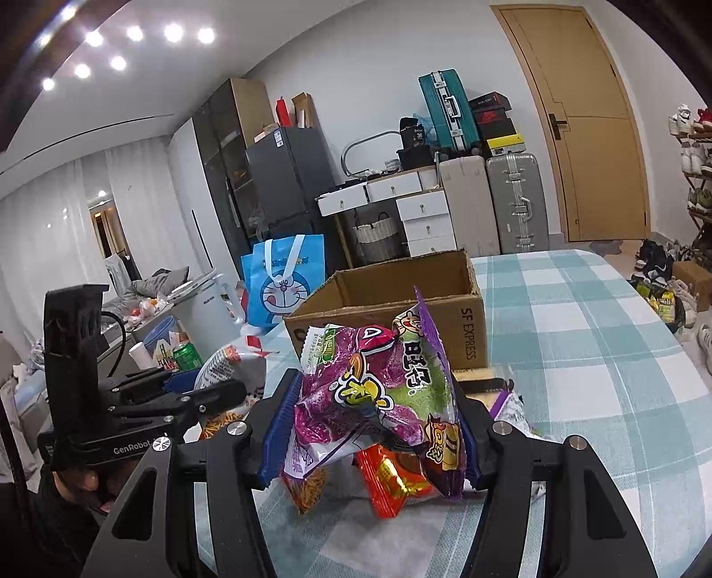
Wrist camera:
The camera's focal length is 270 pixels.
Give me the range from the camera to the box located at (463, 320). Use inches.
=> Around 8.7 inches
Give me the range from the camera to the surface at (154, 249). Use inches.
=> Around 118.1 inches
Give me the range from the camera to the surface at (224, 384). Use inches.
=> Around 6.5 inches
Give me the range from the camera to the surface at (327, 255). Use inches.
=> Around 98.2 inches
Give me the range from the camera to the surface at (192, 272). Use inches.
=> Around 141.3 inches
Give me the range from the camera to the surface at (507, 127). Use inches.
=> Around 56.7 inches
